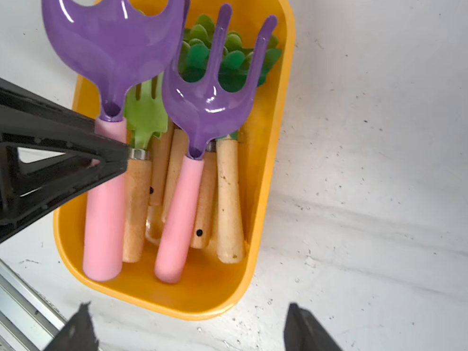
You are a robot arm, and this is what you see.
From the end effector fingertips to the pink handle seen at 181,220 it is 157 mm.
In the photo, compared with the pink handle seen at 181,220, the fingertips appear lower.
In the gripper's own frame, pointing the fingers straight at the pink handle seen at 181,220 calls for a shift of 12 mm left and 73 mm down.
